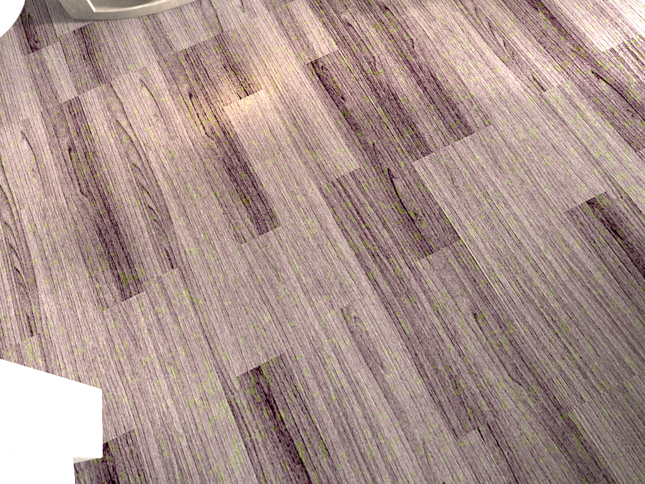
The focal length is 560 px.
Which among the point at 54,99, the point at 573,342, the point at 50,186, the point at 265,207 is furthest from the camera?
the point at 54,99

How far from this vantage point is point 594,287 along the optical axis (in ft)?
4.06

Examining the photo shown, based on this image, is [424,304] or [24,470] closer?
[24,470]

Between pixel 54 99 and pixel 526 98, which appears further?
pixel 54 99

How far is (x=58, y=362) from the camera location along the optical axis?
51.0 inches

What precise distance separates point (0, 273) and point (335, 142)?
2.99 ft

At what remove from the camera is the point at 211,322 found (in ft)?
4.25

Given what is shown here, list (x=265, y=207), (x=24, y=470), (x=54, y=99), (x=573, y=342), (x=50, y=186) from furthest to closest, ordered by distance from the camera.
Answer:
1. (x=54, y=99)
2. (x=50, y=186)
3. (x=265, y=207)
4. (x=573, y=342)
5. (x=24, y=470)

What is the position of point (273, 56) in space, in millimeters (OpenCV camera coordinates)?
(-140, -471, 1604)

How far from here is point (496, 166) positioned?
1.38 metres

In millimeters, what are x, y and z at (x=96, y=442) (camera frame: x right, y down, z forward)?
(-462, 453, 1141)

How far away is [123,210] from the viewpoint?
1.45 m

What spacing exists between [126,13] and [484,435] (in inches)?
60.1

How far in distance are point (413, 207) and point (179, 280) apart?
594mm

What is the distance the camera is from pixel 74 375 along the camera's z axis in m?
1.28

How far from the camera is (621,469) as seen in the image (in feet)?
3.56

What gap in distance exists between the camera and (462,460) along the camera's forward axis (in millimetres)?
1122

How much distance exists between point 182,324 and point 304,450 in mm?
398

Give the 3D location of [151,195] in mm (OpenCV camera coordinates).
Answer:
(-446, -66, 1456)

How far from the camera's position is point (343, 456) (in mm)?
1148

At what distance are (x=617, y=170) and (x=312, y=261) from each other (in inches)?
30.2

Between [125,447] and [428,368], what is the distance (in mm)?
674

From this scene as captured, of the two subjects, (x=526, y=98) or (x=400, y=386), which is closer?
(x=400, y=386)
